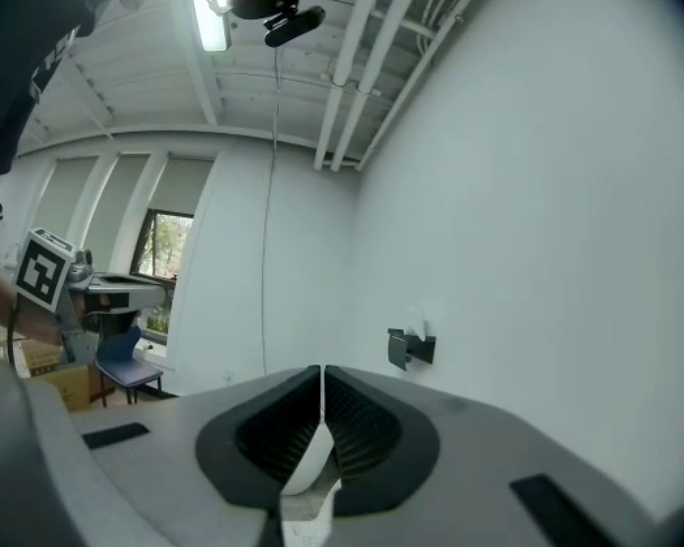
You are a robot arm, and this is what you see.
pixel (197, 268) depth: 1.58 m.
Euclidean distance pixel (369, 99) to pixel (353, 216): 1.14 m.
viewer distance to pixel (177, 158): 1.86 m.
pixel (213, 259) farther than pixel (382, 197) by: 0.23 m.
